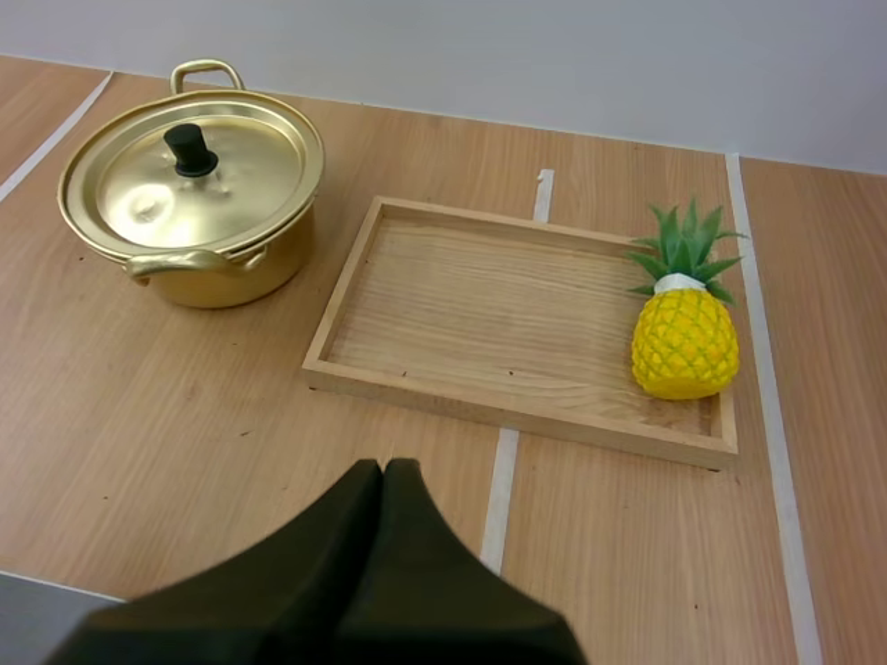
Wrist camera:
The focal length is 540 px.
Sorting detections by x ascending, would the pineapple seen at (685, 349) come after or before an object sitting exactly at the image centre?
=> After
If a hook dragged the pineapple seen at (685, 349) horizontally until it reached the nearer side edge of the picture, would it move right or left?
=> Right
